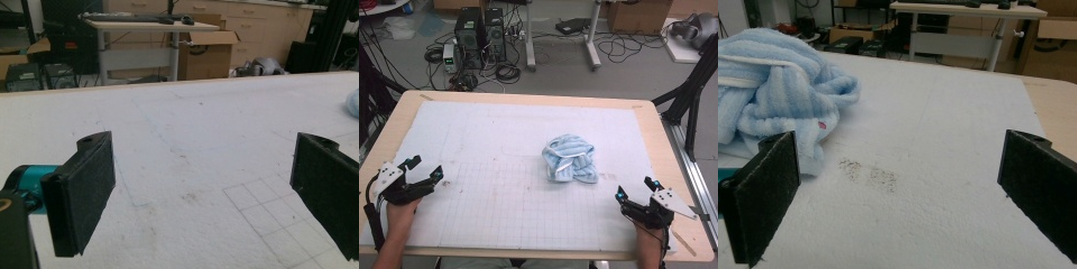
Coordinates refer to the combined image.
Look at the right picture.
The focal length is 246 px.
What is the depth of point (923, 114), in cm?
27.2
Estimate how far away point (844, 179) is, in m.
0.18
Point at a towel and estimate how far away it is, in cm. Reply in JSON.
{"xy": [741, 95], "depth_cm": 19.9}
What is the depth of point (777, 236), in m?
0.14
